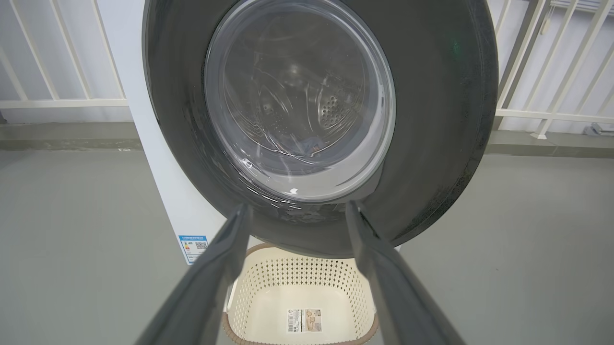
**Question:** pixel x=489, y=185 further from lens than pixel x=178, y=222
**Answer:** Yes

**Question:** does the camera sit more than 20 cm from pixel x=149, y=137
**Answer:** Yes

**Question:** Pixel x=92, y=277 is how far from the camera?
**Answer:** 58.4 cm

